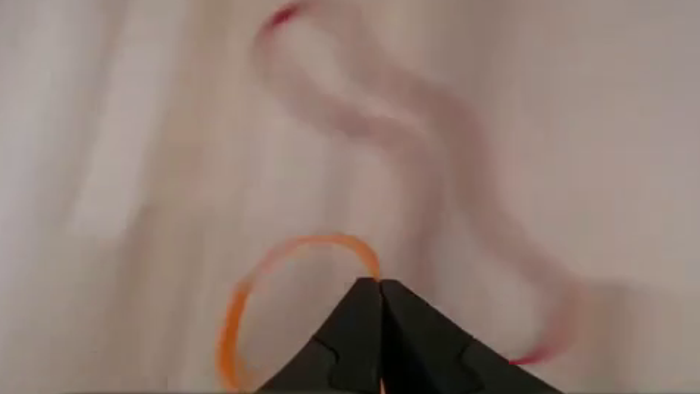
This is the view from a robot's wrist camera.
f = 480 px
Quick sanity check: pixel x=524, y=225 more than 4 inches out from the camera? yes
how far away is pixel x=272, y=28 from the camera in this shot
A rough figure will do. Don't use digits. seven inches
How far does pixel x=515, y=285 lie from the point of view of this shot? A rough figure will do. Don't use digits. six inches
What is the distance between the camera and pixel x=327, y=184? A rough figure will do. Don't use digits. six inches
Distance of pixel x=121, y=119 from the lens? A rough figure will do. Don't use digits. seven inches
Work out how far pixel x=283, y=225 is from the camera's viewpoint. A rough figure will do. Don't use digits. six inches
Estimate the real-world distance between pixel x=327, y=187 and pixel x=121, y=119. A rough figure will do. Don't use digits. three inches
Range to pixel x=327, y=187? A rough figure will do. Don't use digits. six inches
